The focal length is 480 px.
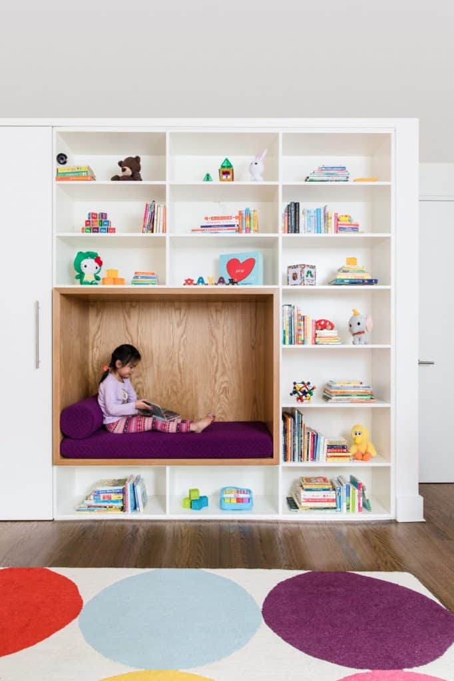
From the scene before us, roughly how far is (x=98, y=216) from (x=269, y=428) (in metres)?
1.74

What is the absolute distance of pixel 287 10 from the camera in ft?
7.25

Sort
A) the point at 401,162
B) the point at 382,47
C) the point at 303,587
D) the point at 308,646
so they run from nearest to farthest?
the point at 308,646
the point at 303,587
the point at 382,47
the point at 401,162

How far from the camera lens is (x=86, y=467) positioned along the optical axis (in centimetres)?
325

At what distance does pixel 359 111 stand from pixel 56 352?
8.21 ft

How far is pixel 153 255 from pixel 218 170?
2.38ft

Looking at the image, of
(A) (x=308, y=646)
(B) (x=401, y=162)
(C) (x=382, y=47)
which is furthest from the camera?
(B) (x=401, y=162)

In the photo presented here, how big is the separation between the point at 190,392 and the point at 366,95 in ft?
7.30

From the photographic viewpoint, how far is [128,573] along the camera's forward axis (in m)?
2.17

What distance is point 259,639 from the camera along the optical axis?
5.47 feet

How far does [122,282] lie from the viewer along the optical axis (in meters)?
2.97

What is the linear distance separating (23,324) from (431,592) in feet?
8.37

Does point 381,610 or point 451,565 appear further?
point 451,565

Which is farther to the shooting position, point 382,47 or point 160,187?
point 160,187

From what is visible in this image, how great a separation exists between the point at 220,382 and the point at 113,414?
765 millimetres

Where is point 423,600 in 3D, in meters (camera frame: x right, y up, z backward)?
(0.80, -1.06, -1.94)

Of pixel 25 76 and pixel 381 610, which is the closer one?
pixel 381 610

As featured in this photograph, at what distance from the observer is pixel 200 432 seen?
9.59 feet

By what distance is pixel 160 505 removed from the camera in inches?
120

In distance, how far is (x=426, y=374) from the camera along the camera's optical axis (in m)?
3.79

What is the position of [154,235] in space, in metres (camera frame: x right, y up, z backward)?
(-0.44, 0.64, -2.90)

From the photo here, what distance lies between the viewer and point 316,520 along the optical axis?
2875 millimetres

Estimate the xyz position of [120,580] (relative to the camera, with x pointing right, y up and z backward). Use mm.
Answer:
(-473, -1062, -2107)
